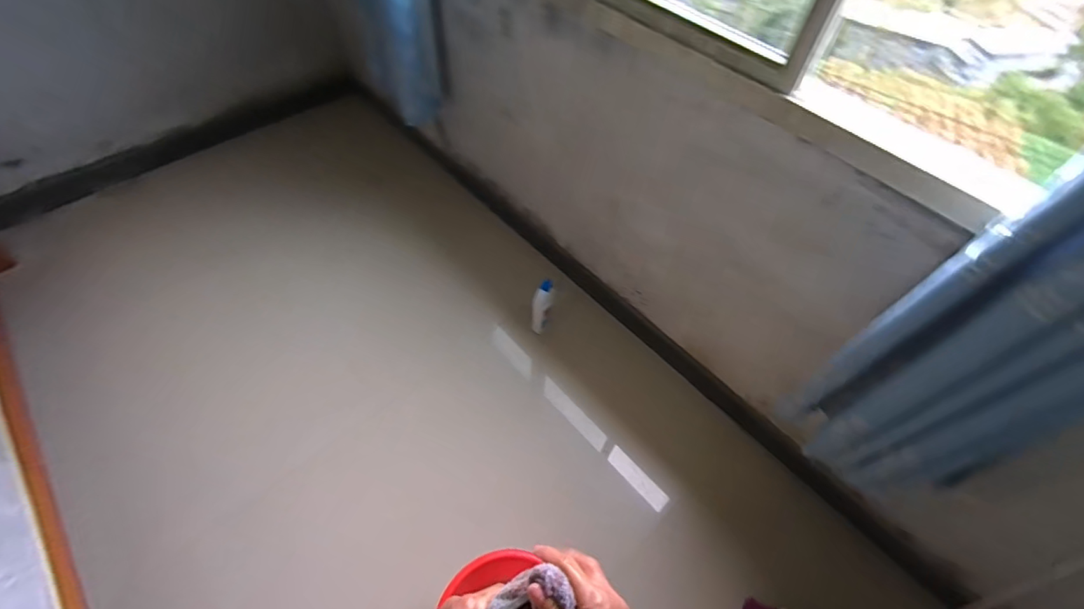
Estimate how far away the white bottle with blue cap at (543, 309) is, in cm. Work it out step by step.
Opposite edges: (549, 279), (533, 331)
Physical size ~ 17.2 cm
Size in the image = sqrt((549 - 533)**2 + (331 - 279)**2) = 54 px
Focal length ~ 470 px
Depth = focal length * physical size / size in the image = 470 * 17.2 / 54 = 149.7 cm
